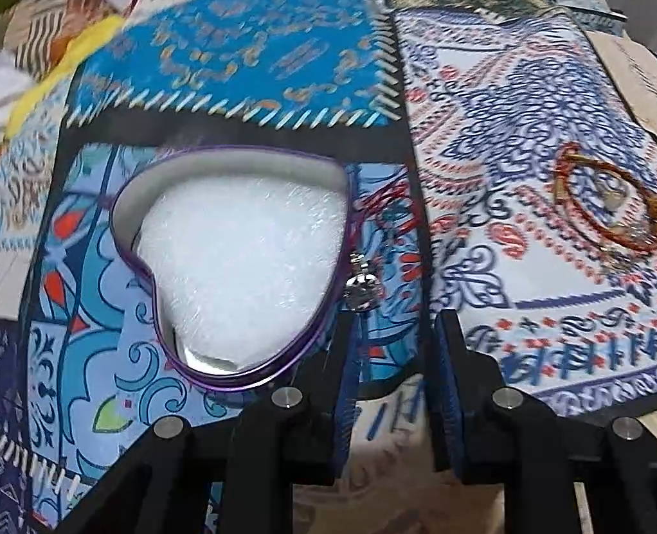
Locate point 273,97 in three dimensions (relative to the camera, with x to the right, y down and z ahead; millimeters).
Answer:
(-36, -99, 220)

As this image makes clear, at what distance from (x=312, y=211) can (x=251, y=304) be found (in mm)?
44

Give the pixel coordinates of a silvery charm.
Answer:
[362,289]

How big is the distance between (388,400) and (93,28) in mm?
542

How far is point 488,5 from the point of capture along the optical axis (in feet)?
1.135

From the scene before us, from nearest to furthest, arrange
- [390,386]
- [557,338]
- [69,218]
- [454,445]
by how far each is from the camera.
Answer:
[454,445] → [557,338] → [390,386] → [69,218]

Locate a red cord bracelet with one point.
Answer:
(383, 220)

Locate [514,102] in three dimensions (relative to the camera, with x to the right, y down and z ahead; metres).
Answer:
(0.103, -0.092, 0.191)

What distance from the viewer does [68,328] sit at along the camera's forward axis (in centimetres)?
15.2

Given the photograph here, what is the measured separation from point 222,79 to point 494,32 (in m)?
0.212

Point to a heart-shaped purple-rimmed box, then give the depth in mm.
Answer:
(234, 260), 143 mm

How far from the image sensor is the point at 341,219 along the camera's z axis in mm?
148

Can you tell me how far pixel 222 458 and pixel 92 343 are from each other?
11.2 centimetres

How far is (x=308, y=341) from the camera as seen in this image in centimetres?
12.7

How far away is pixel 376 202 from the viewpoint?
0.188 m

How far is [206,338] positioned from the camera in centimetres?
12.9

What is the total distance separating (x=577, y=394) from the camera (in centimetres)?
9.6

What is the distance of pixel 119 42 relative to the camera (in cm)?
21.4

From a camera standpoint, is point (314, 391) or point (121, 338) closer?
point (314, 391)

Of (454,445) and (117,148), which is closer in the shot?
(454,445)
